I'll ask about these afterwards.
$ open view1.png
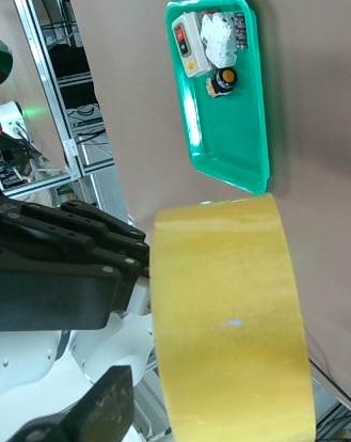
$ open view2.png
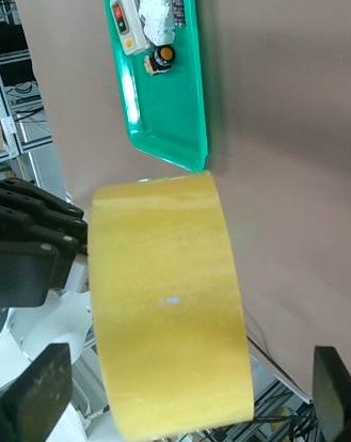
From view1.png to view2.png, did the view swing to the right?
yes

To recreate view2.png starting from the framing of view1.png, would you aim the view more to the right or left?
right

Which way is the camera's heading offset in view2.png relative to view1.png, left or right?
right

